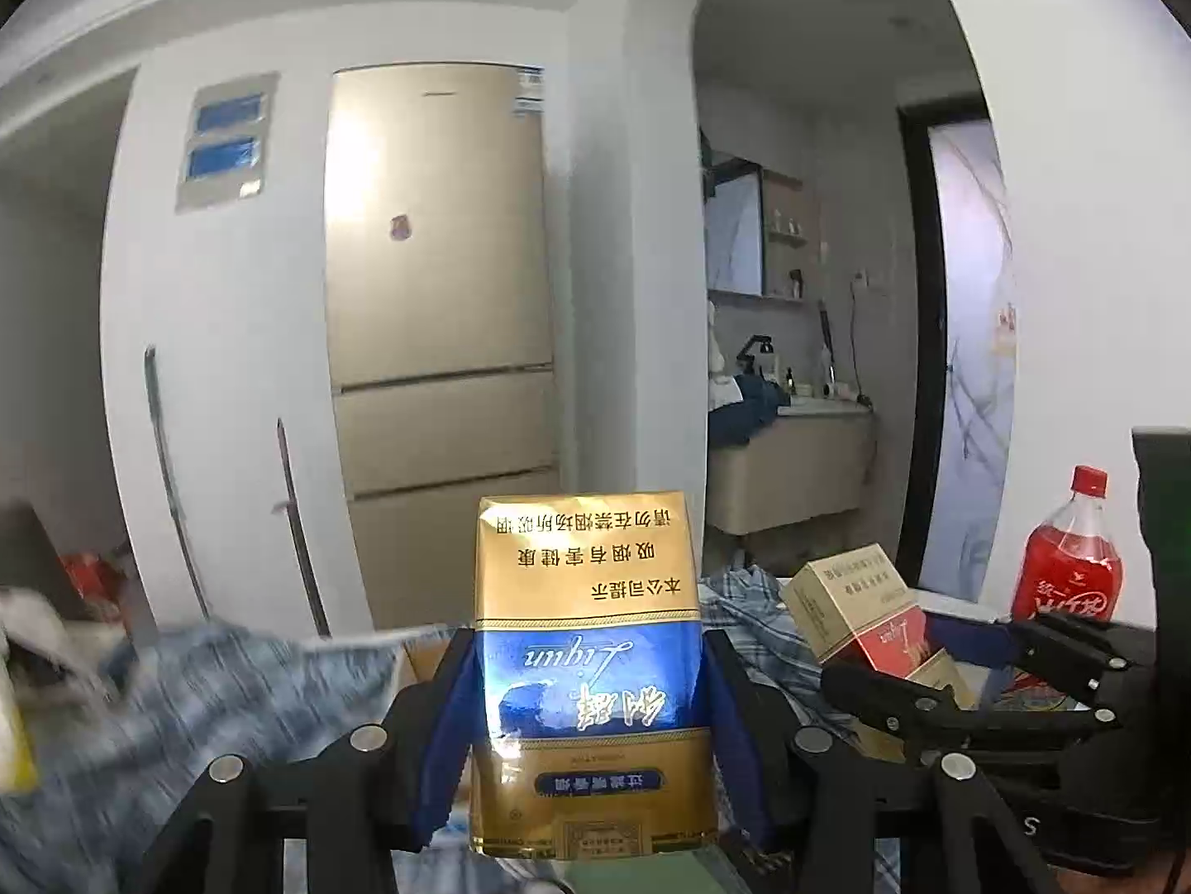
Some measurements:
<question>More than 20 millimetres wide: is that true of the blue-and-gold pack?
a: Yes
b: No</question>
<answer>a</answer>
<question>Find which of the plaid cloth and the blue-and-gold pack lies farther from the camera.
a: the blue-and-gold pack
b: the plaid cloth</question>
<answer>b</answer>
